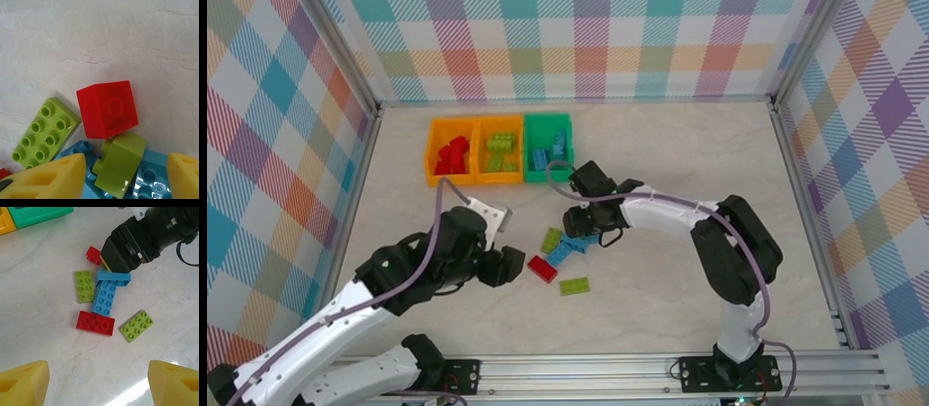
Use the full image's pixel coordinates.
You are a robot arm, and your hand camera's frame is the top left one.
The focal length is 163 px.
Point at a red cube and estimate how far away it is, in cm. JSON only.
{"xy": [108, 108], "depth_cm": 9.7}
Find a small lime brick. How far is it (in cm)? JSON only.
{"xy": [119, 163], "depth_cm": 9.6}
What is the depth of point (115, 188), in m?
0.10
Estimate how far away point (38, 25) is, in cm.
13.6
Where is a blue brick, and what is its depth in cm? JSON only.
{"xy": [151, 174], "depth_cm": 10.3}
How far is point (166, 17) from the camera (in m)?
0.11
